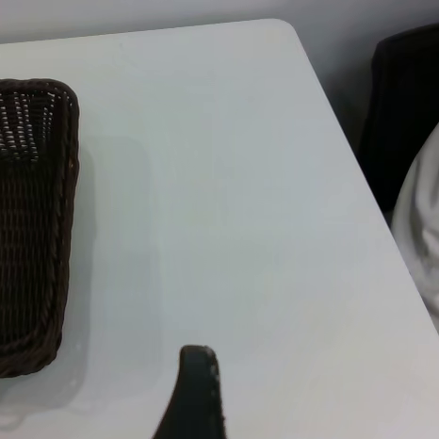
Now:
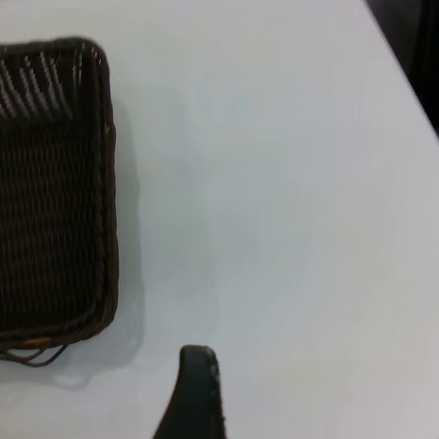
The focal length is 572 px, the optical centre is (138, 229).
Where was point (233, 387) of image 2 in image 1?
hidden
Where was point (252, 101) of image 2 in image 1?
[214, 160]
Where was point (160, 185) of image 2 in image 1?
[118, 229]
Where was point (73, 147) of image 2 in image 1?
[35, 185]
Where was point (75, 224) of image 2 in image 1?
[29, 259]
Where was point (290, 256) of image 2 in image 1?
[240, 308]
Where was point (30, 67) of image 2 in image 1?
[2, 104]
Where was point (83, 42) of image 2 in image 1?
[56, 86]
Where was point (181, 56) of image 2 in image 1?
[150, 113]
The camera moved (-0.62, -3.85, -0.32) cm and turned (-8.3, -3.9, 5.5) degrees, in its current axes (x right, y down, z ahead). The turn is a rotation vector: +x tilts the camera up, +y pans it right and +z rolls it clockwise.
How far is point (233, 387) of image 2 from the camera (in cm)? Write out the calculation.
Same point in image 1: hidden, so can't triangulate
Estimated depth ~ 47.1 cm
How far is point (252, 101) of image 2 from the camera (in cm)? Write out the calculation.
Same point in image 1: (214, 160)
Lens distortion: small
Corrected for the turn = (214, 160) rotated by (8.3, 3.9, -5.5) degrees = (246, 63)
Disparity in y = 63 - 101 = -38 px
Pixels from centre = 63 - 229 = -166 px
Depth = (focal length * move down - pixels from centre * move ahead) / disparity = (572 * (-3.85) - (-166) * (-0.32)) / (-38) = (-2202.2 - 53.12) / (-38) = -2255.32 / (-38) = 59.4 cm
